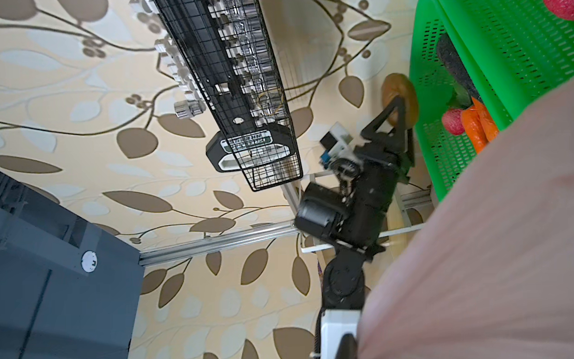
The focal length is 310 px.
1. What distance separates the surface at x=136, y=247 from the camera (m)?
Depth: 1.094 metres.
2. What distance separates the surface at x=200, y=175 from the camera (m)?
Depth: 0.826 metres.
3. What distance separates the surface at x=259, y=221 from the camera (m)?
Depth: 1.029 metres.
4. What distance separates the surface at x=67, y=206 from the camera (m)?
Depth: 0.891 metres.
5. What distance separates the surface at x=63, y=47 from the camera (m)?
Depth: 0.548 metres.
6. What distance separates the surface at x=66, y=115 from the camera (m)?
Depth: 0.656 metres.
